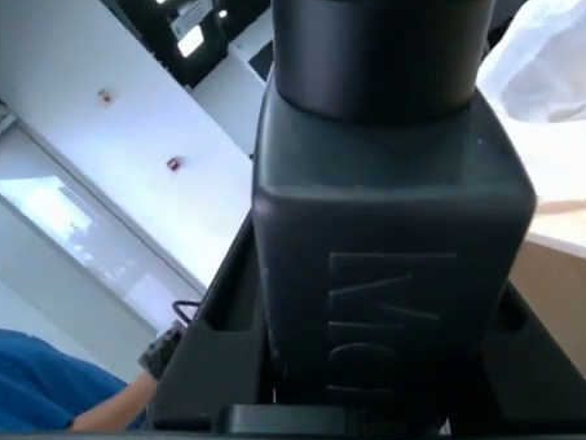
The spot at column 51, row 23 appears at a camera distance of 124.1 inches.
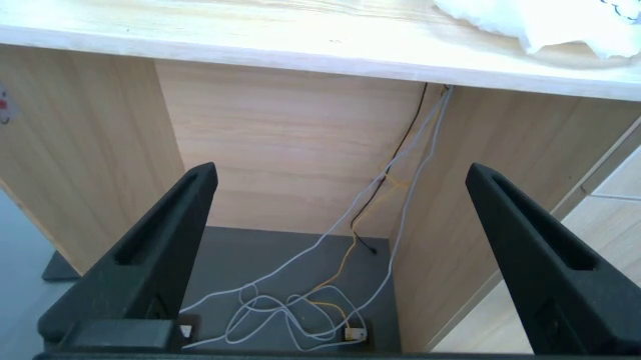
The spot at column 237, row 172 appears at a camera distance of 42.9 inches.
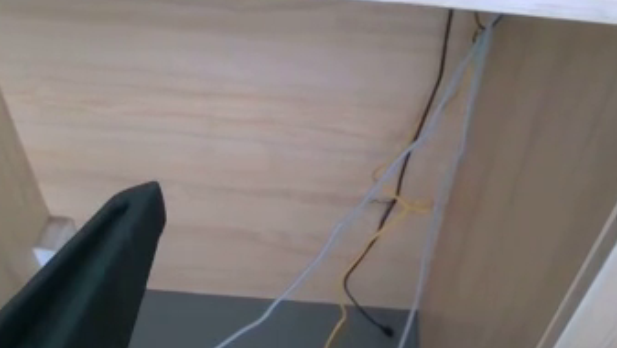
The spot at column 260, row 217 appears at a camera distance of 45.0 inches.
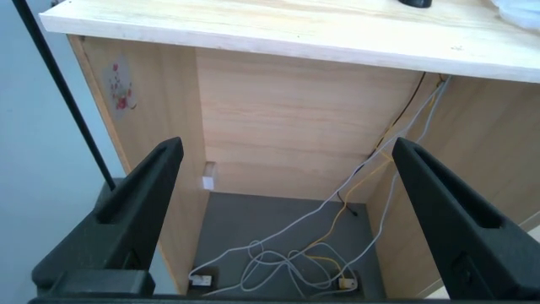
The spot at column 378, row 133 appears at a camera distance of 40.2 inches.
